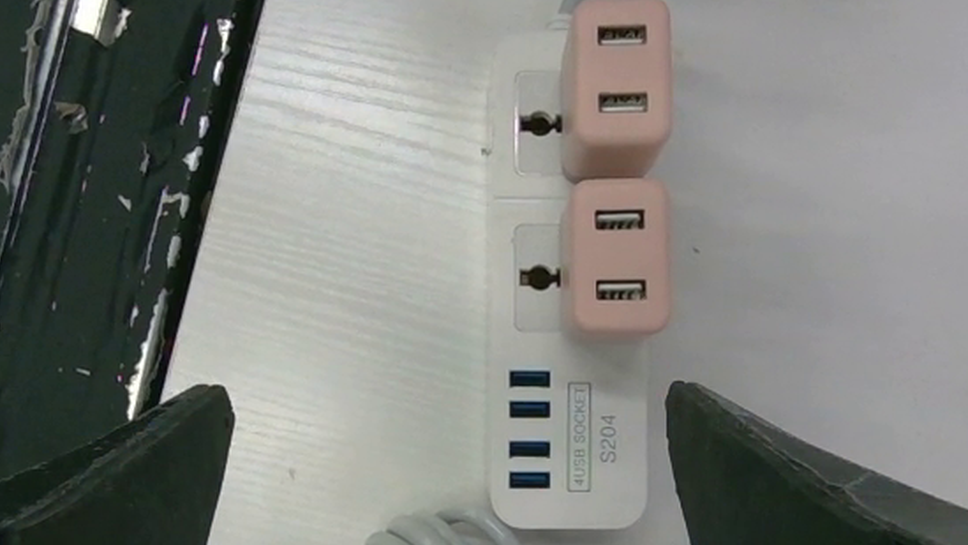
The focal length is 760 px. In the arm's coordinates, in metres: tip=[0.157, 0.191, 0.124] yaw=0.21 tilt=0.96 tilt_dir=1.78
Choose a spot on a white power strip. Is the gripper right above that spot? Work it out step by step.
White power strip: at (566, 383)
Going straight down, the gripper lands at: (446, 385)
Offset right in the picture ≈ 0.038 m
Offset up in the picture ≈ 0.001 m
Picture right, in the arm's axes = (cos(yaw), sin(yaw)) = (cos(0.21), sin(0.21)) = (0.978, 0.208)
Picture up, in the arm's axes = (-sin(yaw), cos(yaw)) = (-0.208, 0.978)
Move = offset right × picture right + offset up × picture up = 0.038 × (0.978, 0.208) + 0.001 × (-0.208, 0.978) = (0.037, 0.009) m
Goal = tip + move = (0.157, 0.191) + (0.037, 0.009) = (0.194, 0.200) m
Distance to move = √(0.037² + 0.009²) = 0.038 m
Lined up (within 0.02 m)? 0.038 ≥ 0.02, so no
